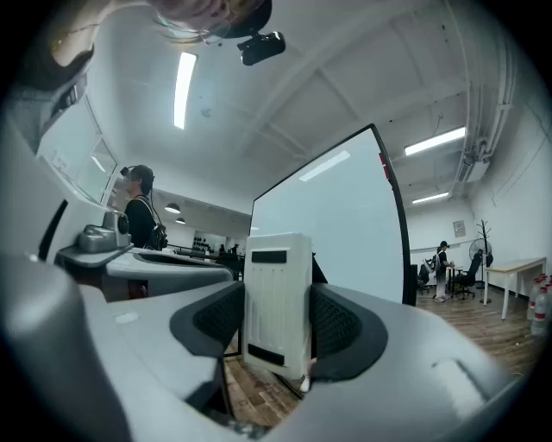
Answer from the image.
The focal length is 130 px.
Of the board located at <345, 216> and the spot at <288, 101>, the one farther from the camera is the spot at <288, 101>.
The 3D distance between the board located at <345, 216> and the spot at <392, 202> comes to 20 centimetres.
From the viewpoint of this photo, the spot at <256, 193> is 398 centimetres away.
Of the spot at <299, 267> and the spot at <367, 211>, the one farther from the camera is the spot at <367, 211>.
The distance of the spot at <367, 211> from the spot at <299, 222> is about 38 centimetres.
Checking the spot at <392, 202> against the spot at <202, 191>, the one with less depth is the spot at <392, 202>.
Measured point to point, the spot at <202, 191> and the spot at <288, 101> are 274 centimetres apart.
